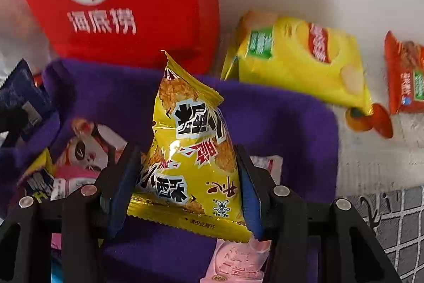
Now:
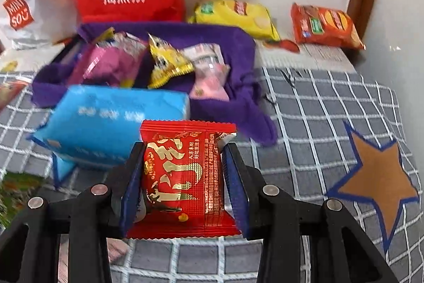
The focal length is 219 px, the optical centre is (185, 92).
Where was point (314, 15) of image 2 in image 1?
[417, 62]
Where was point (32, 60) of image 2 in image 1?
hidden
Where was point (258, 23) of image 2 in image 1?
[346, 83]
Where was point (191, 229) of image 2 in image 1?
moved
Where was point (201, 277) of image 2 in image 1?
out of view
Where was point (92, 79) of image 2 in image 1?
hidden
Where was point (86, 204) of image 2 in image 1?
on the gripper
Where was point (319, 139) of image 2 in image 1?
out of view
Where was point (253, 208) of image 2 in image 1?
on the gripper
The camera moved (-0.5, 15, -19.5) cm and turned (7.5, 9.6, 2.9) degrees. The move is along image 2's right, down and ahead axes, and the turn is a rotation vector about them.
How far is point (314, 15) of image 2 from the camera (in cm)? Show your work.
Same point in image 1: (417, 62)
Lens distortion: too large to triangulate
Depth ≈ 42.3 cm
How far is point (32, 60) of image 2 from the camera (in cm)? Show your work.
Same point in image 1: hidden, so can't triangulate
Depth ≈ 40.9 cm
